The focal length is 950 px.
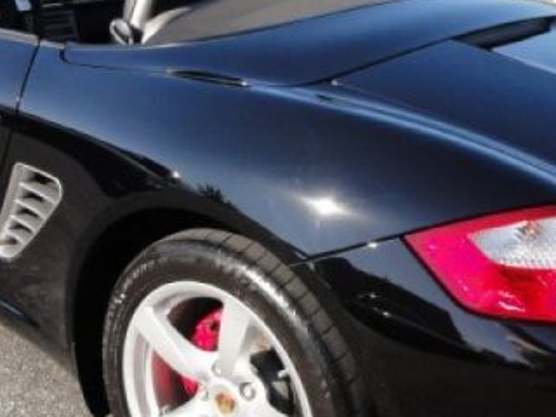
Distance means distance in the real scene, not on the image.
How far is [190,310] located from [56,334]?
1.40ft

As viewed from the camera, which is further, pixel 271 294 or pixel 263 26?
pixel 263 26

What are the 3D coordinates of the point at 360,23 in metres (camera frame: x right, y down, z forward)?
(0.20, -0.45, 2.31)

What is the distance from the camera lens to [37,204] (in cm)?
221

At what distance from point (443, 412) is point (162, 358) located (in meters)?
0.70

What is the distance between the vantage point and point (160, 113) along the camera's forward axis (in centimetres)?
198

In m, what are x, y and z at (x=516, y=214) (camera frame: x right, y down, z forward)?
(0.41, 0.01, 1.62)

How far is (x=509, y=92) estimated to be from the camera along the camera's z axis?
2033mm

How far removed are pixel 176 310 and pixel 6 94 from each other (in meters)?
0.69

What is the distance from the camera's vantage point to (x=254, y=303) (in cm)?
176

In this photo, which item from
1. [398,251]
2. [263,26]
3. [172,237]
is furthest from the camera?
[263,26]

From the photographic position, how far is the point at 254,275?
175 cm

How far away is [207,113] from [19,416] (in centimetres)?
109

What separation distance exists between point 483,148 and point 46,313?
3.69ft

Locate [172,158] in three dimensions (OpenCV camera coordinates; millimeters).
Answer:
(-211, -99, 1900)

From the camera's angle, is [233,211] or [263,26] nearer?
[233,211]

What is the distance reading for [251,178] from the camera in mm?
1782

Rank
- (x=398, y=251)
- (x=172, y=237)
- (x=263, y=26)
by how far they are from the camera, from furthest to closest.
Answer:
1. (x=263, y=26)
2. (x=172, y=237)
3. (x=398, y=251)

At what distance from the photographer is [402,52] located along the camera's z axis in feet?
7.12

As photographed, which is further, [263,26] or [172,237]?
[263,26]

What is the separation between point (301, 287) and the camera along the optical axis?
1702 millimetres

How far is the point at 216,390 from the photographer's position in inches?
77.7

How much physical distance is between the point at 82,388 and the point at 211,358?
0.45 metres
